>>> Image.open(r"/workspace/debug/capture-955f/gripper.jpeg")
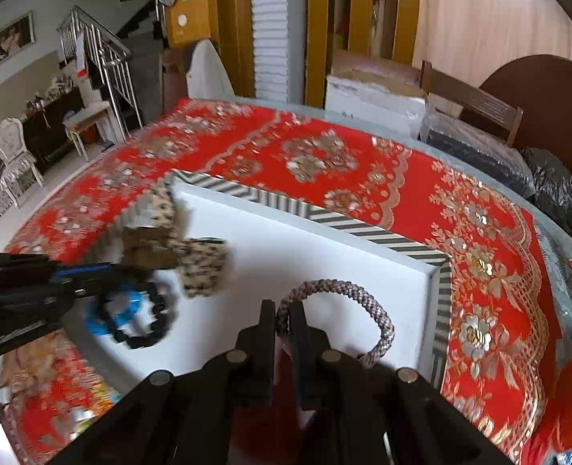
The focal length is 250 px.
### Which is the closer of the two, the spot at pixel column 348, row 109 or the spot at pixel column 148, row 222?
the spot at pixel column 148, row 222

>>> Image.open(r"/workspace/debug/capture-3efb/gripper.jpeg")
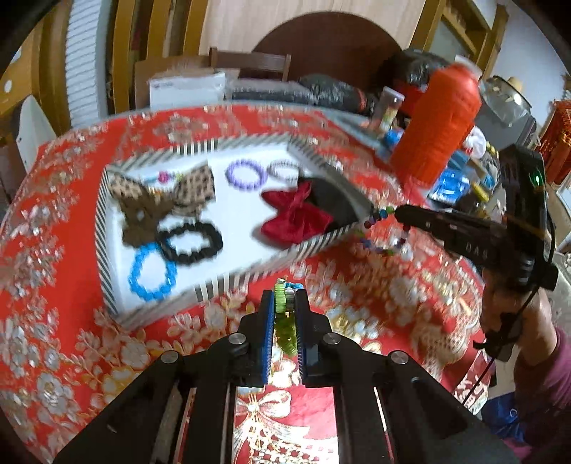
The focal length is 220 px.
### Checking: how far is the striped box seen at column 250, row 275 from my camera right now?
about 0.193 m

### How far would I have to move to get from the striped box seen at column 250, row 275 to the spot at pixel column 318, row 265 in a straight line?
about 0.088 m

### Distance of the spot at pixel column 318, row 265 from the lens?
about 0.247 m

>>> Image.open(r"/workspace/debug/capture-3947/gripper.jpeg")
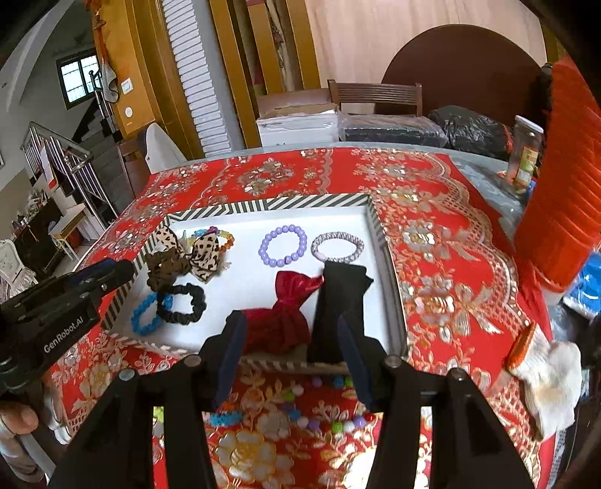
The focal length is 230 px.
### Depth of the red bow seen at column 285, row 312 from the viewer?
about 0.202 m

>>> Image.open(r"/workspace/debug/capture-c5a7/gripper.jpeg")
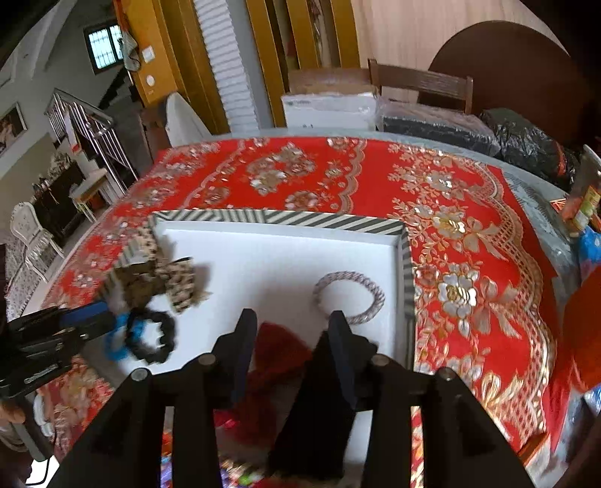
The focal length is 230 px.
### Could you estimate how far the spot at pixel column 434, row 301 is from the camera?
about 0.183 m

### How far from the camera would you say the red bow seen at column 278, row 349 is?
about 0.165 m

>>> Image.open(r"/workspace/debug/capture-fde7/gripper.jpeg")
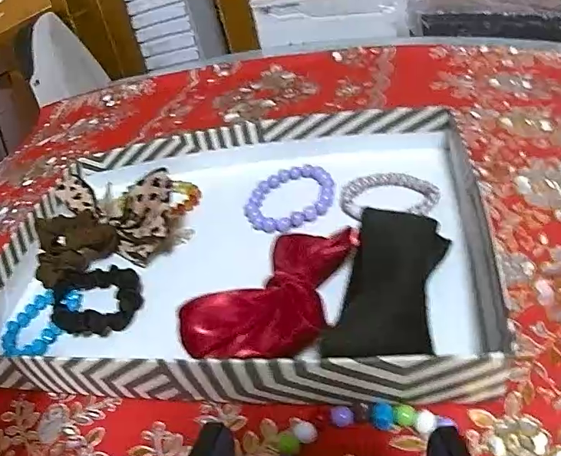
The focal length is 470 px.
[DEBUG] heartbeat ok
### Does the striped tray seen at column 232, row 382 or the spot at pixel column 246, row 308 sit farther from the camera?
the spot at pixel column 246, row 308

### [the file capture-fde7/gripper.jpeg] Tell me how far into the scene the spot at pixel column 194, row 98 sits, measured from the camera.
about 0.577 m

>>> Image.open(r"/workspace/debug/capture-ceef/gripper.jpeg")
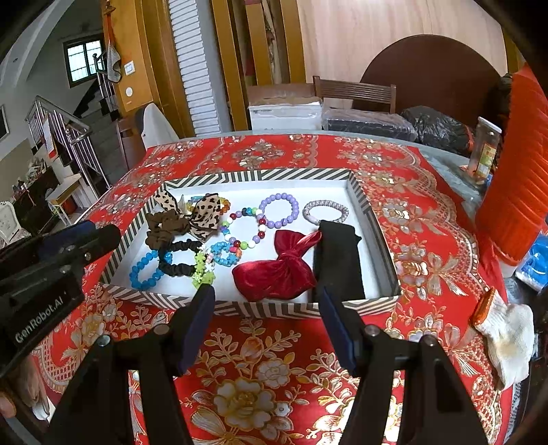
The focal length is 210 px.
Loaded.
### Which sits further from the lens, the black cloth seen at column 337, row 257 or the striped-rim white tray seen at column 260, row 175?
the striped-rim white tray

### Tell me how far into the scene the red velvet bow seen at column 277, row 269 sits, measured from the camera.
about 0.209 m

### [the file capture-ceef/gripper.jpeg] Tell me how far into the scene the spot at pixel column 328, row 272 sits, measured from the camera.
about 0.184 m

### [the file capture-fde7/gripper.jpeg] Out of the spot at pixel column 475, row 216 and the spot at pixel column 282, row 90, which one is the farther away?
the spot at pixel column 282, row 90

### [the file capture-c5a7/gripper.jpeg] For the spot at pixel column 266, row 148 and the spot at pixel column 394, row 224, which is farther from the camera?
the spot at pixel column 266, row 148

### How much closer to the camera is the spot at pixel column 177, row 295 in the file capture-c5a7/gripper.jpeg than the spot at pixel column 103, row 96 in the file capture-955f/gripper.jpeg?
1.607 m

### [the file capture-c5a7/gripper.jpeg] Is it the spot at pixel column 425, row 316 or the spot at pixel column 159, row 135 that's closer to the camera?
the spot at pixel column 425, row 316

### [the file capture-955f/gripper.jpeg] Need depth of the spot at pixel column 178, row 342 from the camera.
about 0.176 m

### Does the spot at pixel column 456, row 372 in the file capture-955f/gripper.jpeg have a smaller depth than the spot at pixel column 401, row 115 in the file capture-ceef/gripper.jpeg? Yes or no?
yes

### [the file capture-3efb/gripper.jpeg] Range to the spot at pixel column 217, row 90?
about 0.571 m

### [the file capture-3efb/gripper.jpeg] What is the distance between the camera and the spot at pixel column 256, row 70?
about 0.892 m

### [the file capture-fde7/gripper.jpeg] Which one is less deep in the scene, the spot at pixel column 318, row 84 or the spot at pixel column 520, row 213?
the spot at pixel column 520, row 213

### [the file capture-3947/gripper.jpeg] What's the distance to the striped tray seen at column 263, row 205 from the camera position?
about 0.327 m

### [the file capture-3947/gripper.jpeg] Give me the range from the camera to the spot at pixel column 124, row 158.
about 1.065 m

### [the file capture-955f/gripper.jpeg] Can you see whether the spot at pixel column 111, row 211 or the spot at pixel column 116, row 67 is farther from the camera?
the spot at pixel column 116, row 67

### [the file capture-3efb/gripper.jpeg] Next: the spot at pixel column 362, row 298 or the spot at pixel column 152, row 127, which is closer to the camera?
the spot at pixel column 362, row 298

